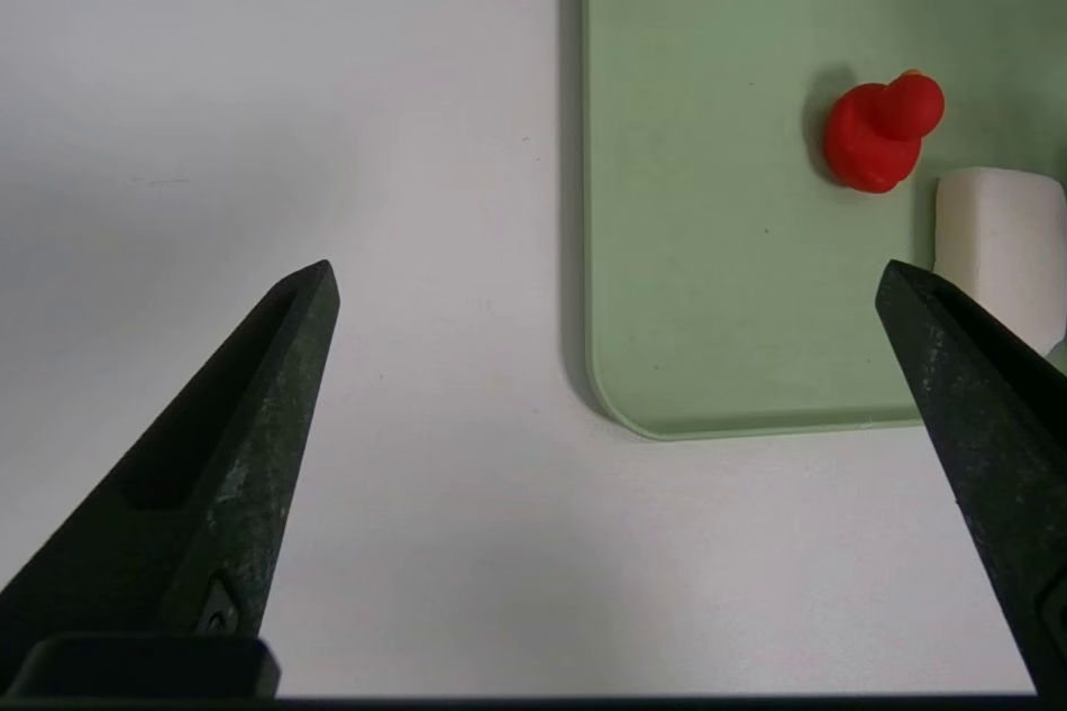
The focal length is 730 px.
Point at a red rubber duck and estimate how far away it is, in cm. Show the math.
Location: (886, 117)
Endpoints: (835, 101), (920, 150)
Apparent size = √((920 - 835)² + (150 - 101)²) = 98 px
Physical size ≈ 4.2 cm
Depth = focal length × physical size / apparent size = 730 × 4.2 / 98 = 31.3 cm
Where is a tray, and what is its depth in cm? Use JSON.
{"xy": [766, 1], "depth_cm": 32.2}
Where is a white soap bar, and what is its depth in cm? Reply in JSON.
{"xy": [1001, 212], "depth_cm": 32.3}
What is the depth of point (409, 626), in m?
0.266
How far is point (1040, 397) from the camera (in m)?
0.092
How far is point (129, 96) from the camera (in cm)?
24.5
